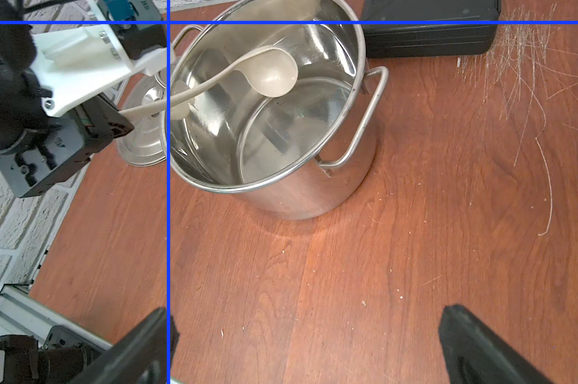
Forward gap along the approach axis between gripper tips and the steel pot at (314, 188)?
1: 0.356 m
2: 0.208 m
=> 2
